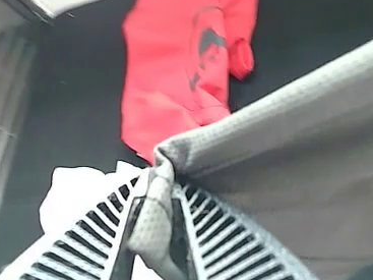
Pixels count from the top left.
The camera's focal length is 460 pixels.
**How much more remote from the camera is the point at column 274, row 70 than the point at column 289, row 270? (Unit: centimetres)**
40.3 centimetres

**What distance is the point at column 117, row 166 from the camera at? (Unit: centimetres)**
53.7 centimetres

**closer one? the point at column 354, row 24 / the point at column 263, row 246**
The point at column 263, row 246

